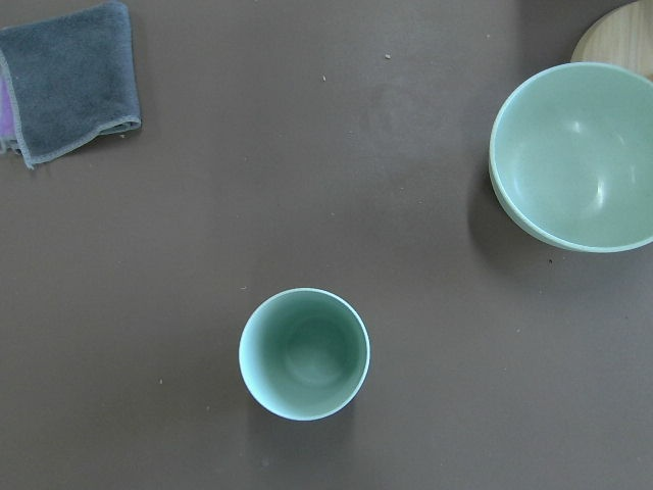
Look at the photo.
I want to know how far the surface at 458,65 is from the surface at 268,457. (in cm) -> About 34.6 cm.
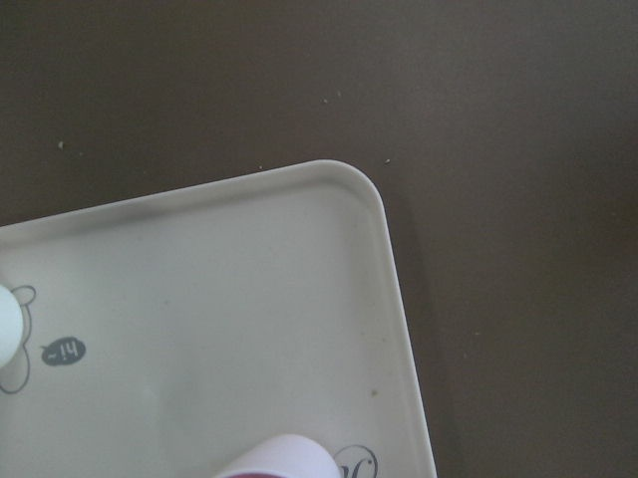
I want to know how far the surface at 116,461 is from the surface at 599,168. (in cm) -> About 32.4 cm.
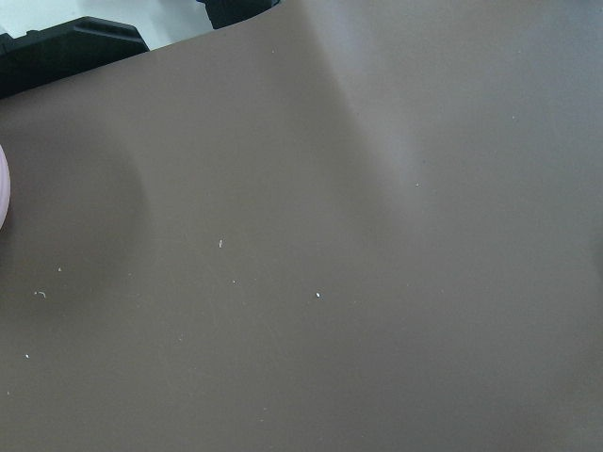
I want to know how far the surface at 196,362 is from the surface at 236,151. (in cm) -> About 19.6 cm.
